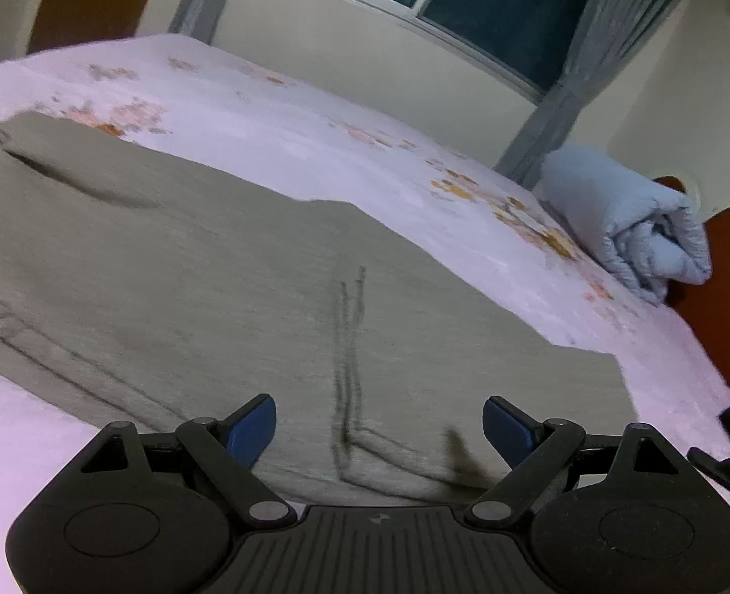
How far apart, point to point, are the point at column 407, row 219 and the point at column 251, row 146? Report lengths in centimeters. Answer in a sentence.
The point at column 407, row 219 and the point at column 251, row 146 sit about 21.2 centimeters from each other.
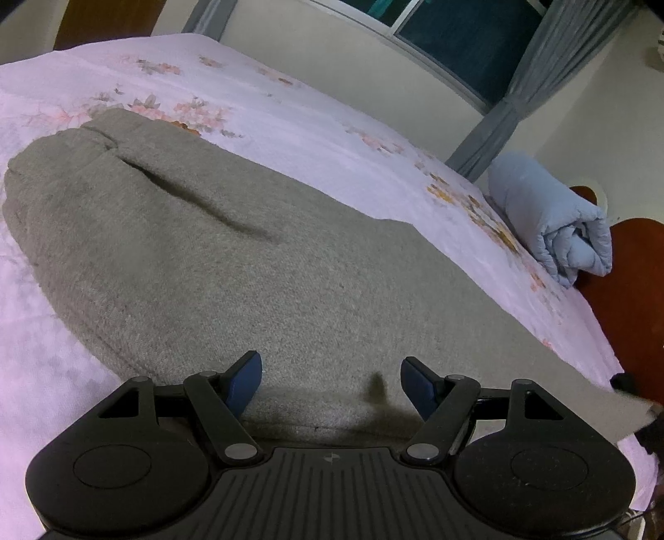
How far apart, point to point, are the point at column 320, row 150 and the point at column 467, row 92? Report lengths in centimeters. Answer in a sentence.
The point at column 320, row 150 and the point at column 467, row 92 sit about 162.1 centimeters from each other.
